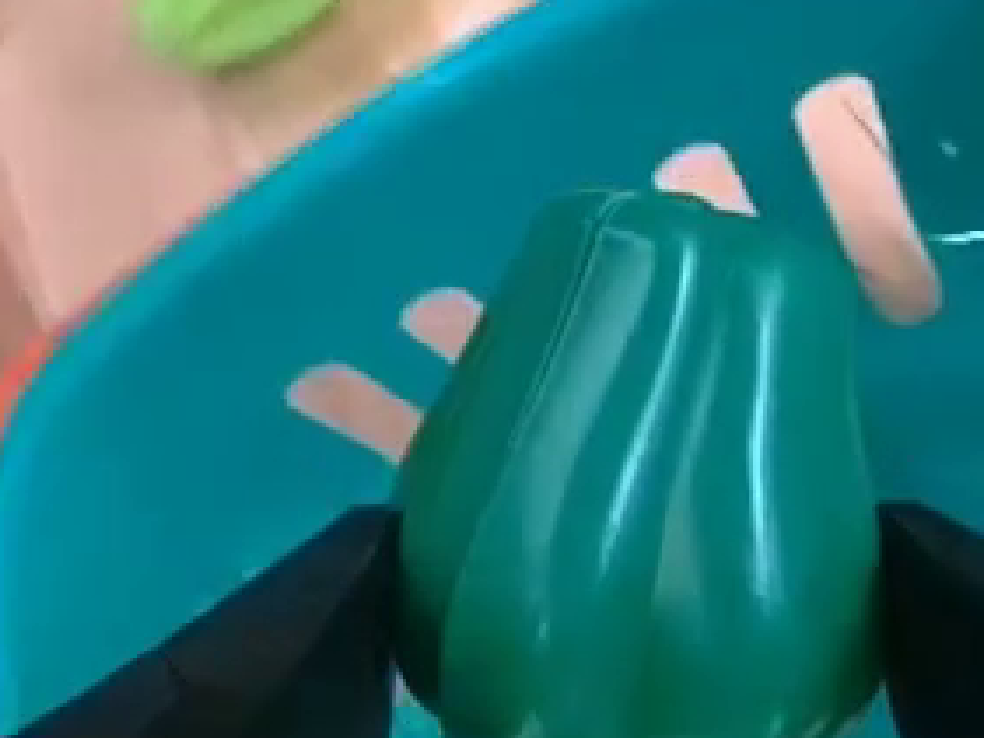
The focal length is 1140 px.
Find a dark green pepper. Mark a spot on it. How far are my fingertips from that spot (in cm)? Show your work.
Where the fingertips would meet: at (653, 553), depth ≈ 10.9 cm
Dark green pepper: at (635, 512), depth ≈ 9.1 cm
Forward = object depth − fingertip depth = 9.1 − 10.9 = -1.8 cm
Right of the fingertips ≈ -0.3 cm
Down from the fingertips ≈ -0.6 cm
Total distance = √(forward² + right² + down²) = √((-1.8)² + (-0.3)² + (-0.6)²) = 1.9 cm
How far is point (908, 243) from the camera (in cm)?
22.8
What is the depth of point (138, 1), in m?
0.292
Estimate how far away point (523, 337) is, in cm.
10.0
